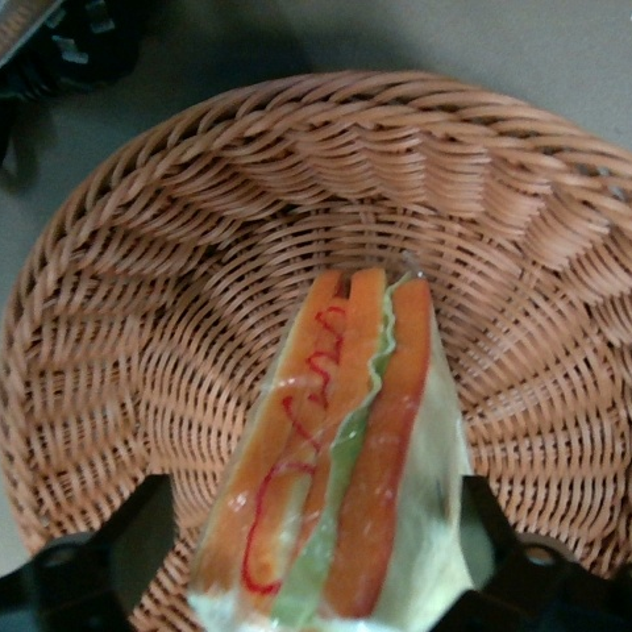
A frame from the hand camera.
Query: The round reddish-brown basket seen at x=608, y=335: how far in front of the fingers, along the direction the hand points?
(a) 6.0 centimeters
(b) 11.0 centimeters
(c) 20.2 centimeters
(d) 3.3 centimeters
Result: (d)
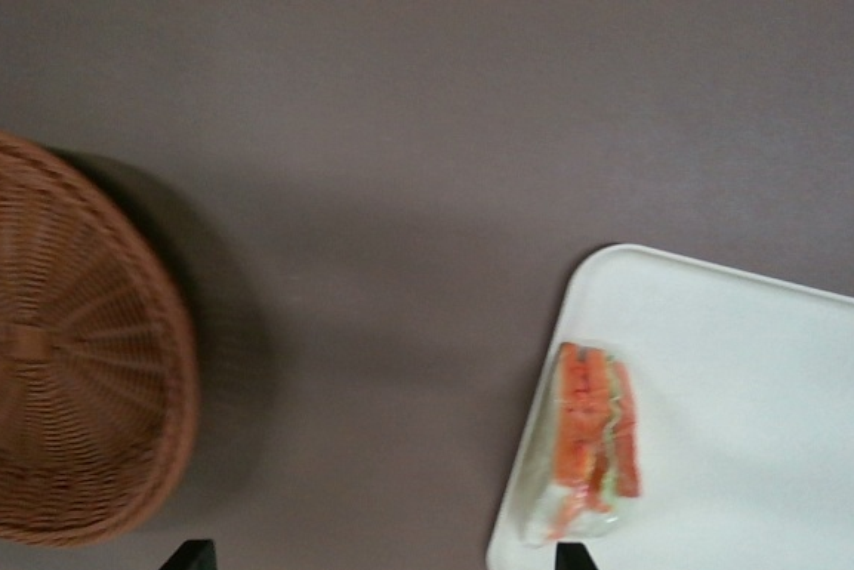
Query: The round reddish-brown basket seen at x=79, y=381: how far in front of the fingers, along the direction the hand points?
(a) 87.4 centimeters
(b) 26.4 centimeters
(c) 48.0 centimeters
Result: (b)
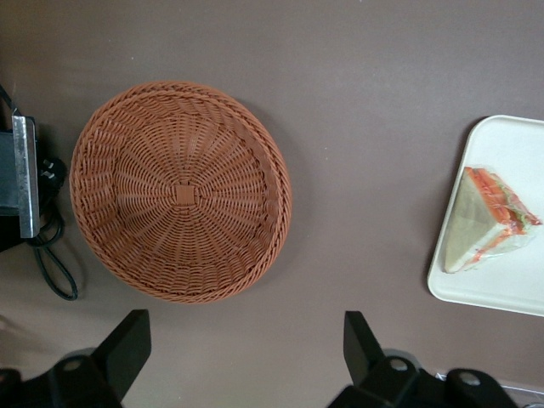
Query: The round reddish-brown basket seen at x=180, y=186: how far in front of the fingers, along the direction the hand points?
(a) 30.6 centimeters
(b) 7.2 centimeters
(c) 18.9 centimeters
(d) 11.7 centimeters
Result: (a)
